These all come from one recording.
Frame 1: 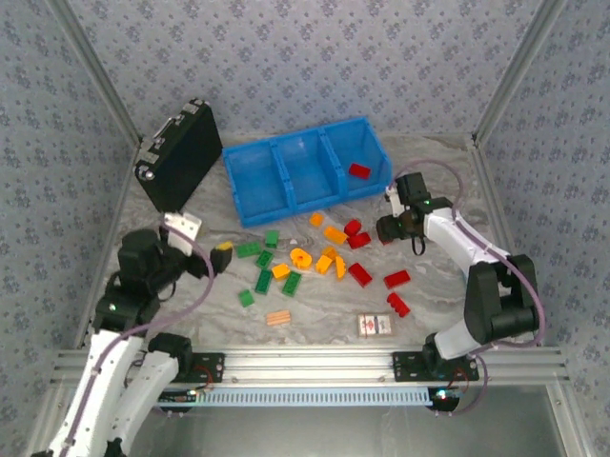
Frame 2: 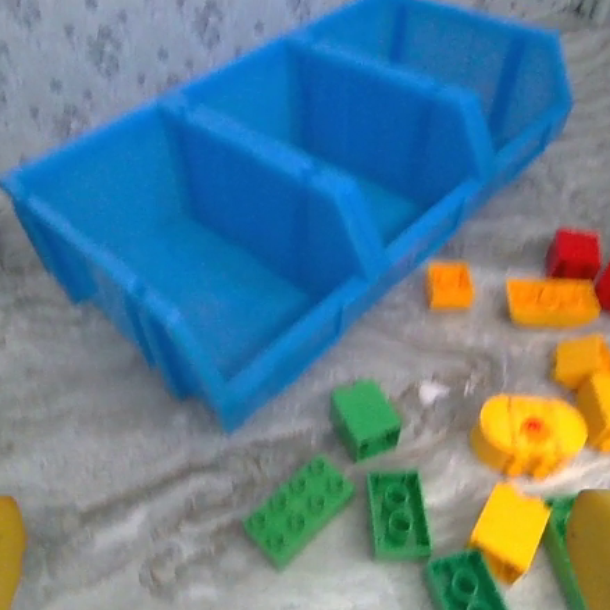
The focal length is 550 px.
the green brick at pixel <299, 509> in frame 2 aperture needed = 4 centimetres
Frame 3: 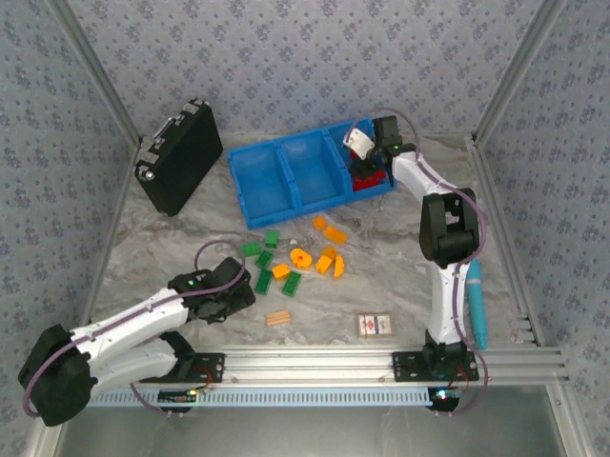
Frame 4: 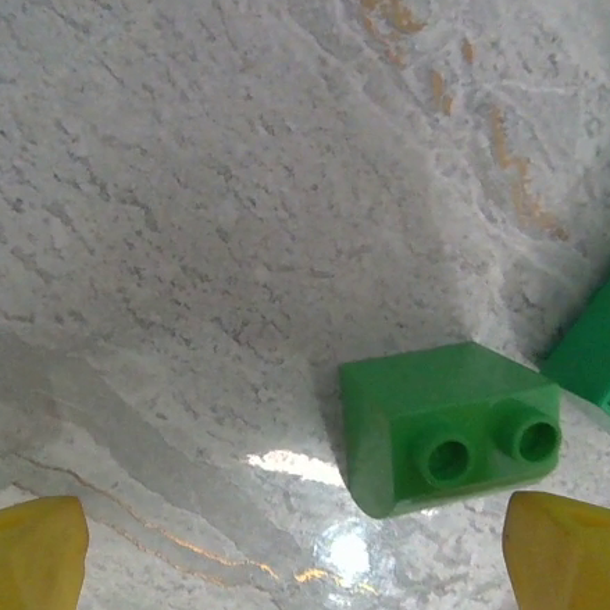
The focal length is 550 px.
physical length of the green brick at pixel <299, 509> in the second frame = 6 centimetres
